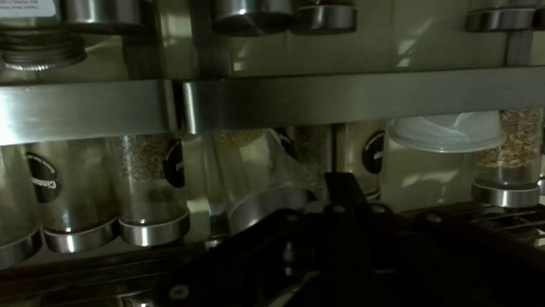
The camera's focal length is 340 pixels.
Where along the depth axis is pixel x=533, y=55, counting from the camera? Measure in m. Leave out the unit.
0.301
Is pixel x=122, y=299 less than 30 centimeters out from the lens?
yes
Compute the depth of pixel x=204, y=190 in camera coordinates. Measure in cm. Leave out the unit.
25.4
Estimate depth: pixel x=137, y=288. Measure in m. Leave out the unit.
0.219
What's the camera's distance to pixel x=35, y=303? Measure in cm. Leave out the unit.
21.1
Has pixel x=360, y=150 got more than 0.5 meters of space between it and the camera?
no
